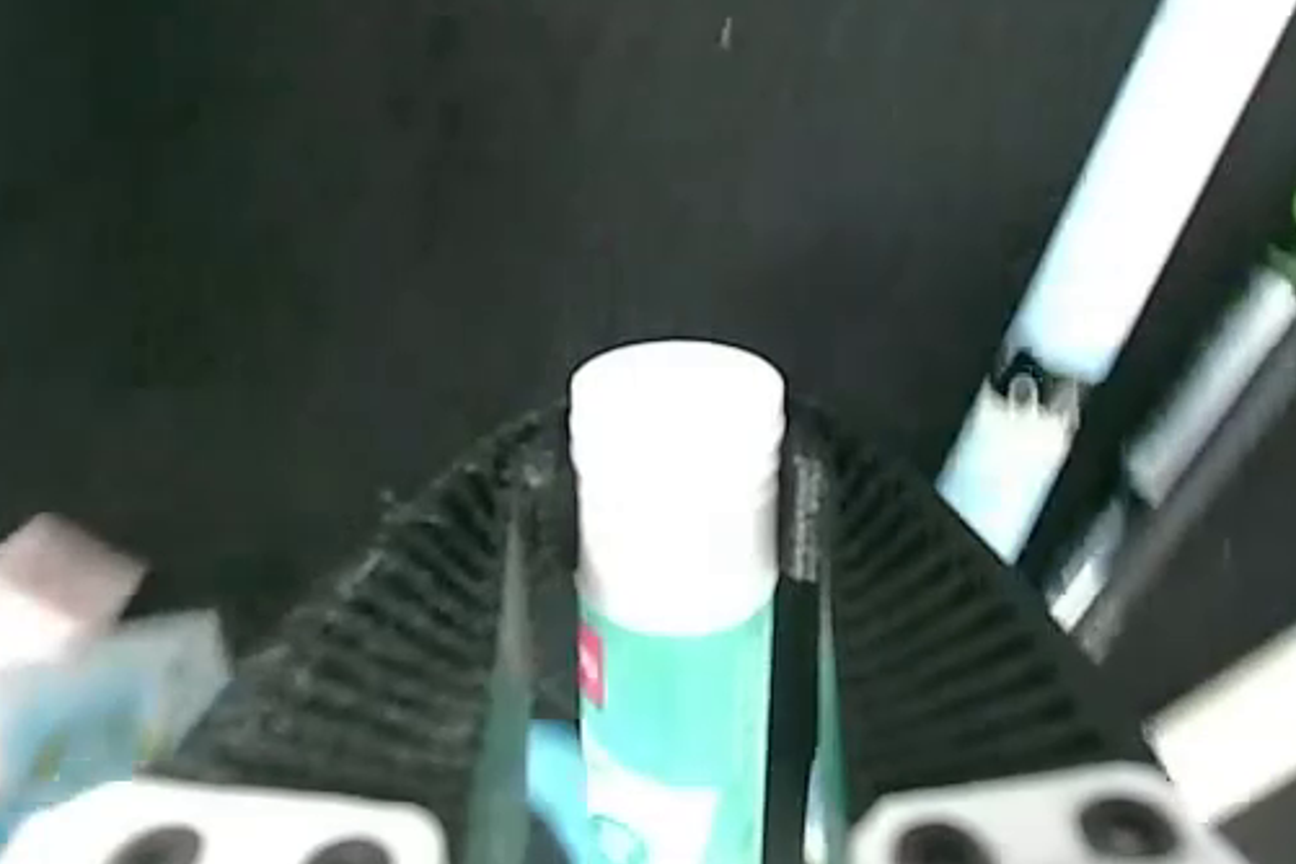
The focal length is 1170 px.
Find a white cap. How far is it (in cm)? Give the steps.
Pixel: (676, 420)
Edge pixels: (578, 487), (774, 487)
Size in the image = 774 - 578 = 196 px
Real size ≈ 2.1 cm
Distance from the camera = focal length · real size / size in the image = 1170 · 2.1 / 196 = 12.5 cm
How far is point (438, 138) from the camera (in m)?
0.132
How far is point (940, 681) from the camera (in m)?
0.095
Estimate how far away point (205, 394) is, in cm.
14.4
